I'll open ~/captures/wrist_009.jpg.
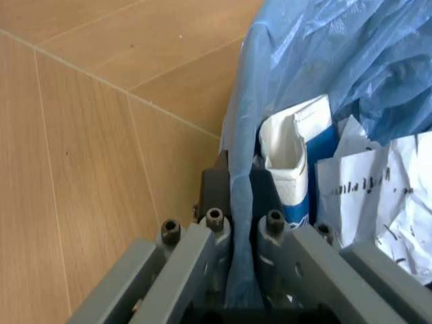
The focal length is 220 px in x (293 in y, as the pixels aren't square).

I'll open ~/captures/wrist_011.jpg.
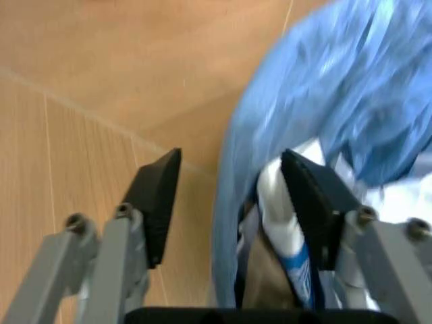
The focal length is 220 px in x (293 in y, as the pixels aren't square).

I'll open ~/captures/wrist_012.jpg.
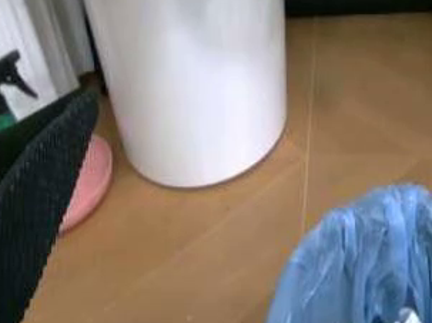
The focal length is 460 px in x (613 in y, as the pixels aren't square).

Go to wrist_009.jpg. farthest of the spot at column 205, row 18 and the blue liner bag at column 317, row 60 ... spot at column 205, row 18
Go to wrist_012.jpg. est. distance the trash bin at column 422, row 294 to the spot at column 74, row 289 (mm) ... 517
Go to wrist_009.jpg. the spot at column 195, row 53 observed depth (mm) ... 391
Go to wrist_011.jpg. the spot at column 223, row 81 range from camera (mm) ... 423
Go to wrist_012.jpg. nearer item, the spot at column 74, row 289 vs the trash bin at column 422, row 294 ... trash bin at column 422, row 294
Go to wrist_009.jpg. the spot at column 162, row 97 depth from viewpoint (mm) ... 372
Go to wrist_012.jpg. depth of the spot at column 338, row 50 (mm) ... 1028
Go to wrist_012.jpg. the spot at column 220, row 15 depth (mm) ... 696
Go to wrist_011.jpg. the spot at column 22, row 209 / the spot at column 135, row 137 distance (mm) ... 197
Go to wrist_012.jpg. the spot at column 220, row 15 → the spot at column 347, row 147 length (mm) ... 309
